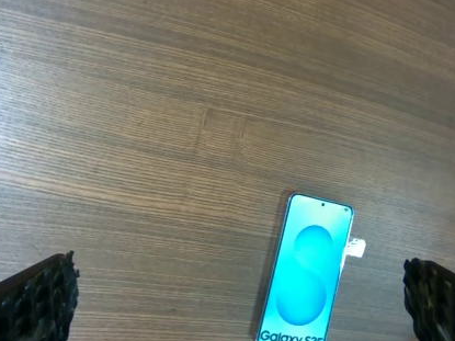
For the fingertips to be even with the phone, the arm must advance 18.5 centimeters.
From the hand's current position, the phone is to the right.
